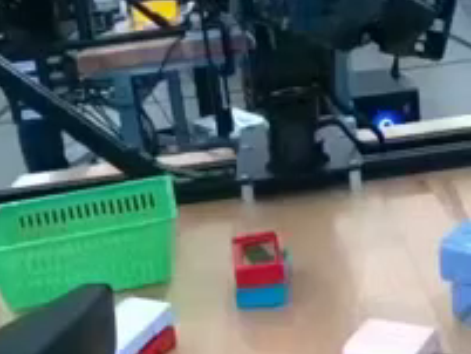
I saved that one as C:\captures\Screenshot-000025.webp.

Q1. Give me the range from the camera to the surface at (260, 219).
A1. ~703 mm

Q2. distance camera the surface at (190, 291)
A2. ~580 mm

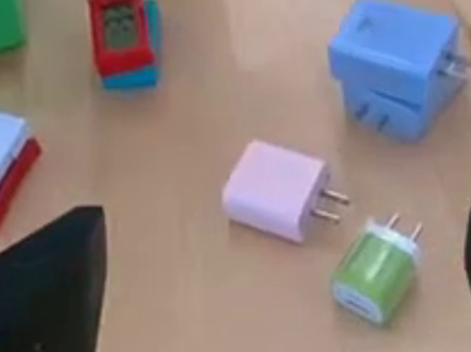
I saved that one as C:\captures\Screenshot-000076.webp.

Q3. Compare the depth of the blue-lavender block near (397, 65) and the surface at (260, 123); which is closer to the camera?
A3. The blue-lavender block near (397, 65)

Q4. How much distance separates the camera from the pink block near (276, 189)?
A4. ~371 mm

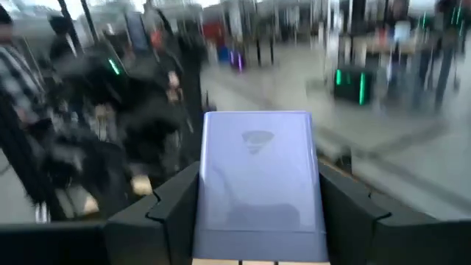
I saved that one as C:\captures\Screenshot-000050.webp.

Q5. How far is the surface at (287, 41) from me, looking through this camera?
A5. ~4396 mm

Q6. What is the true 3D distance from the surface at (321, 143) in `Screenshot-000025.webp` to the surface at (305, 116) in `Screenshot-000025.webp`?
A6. ~37 mm

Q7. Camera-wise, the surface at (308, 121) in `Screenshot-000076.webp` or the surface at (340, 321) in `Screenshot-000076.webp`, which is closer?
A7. The surface at (340, 321) in `Screenshot-000076.webp`

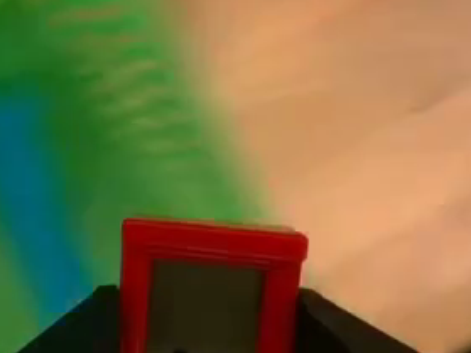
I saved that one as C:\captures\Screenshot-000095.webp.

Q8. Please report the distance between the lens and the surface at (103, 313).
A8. ~87 mm

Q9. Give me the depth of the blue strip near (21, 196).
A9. ~164 mm

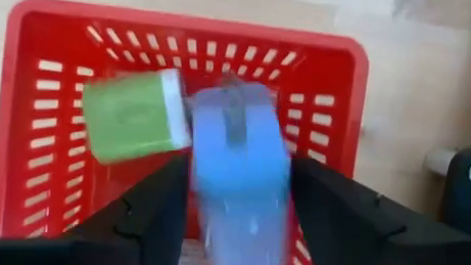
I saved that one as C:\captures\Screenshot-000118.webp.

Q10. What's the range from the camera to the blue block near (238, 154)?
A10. ~104 mm

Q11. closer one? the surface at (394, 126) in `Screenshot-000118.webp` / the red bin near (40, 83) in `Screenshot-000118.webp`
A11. The red bin near (40, 83) in `Screenshot-000118.webp`

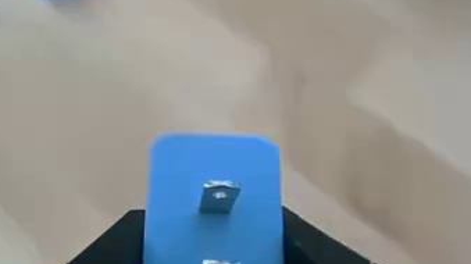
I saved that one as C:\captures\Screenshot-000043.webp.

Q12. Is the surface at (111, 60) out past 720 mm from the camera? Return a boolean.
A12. False

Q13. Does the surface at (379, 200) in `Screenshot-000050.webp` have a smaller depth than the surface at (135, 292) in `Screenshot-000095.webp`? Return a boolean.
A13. True

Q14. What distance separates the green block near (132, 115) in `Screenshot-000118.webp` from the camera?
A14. ~120 mm

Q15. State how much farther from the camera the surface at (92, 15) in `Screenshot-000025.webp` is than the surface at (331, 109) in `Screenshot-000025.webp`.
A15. ~1453 mm

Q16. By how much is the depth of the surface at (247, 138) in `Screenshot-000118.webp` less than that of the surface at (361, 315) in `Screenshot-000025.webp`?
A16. 396 mm

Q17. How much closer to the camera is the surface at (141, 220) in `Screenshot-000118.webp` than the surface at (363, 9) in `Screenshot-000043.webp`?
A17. 201 mm

